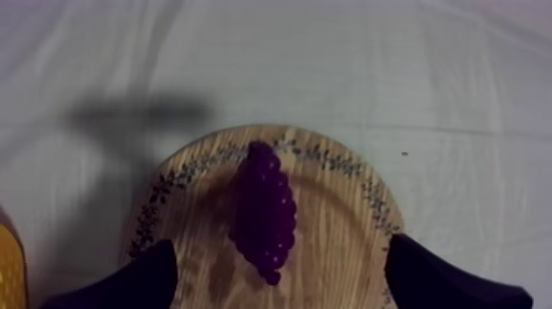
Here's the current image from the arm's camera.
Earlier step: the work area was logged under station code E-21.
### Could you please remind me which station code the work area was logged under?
Station code E-21.

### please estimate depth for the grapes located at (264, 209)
0.343 m

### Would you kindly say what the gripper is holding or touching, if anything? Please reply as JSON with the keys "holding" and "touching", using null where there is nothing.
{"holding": null, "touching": null}

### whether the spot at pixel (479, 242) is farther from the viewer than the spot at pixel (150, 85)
Yes

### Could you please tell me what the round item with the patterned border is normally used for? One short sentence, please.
It is normally used for serving or holding food.

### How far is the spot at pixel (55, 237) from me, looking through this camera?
0.303 m

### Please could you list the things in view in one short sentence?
In view are a bunch of purple grapes, a round wooden board with a leafy border, a pale cloth, two dark gripper fingers and part of a yellow object at the left edge.

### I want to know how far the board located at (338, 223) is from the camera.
0.362 m

